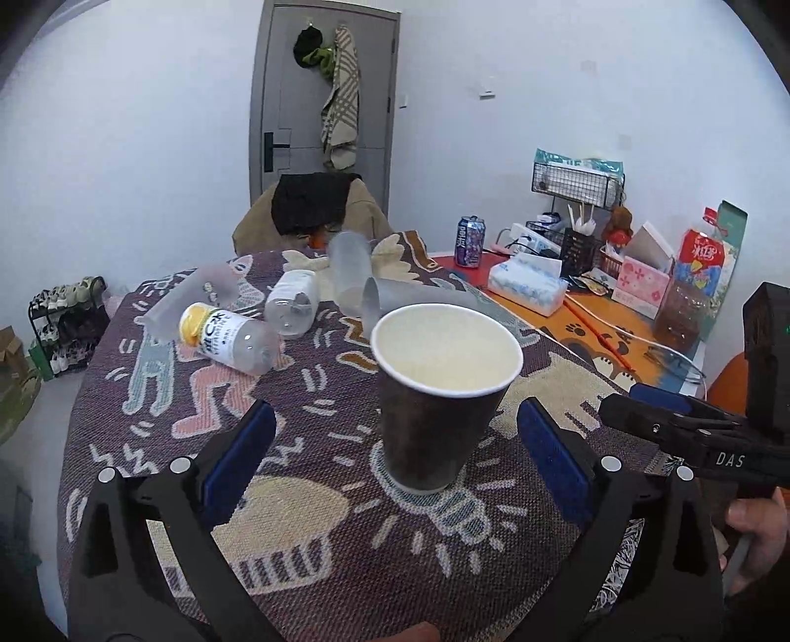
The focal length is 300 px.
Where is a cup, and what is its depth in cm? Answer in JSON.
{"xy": [349, 248], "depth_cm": 52.1}
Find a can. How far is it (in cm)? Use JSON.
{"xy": [470, 237], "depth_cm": 64.5}
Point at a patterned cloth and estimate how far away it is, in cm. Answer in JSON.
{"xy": [338, 556], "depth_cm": 16.2}
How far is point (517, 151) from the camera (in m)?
0.99
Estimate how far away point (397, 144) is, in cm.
169.9
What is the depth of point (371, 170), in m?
1.79
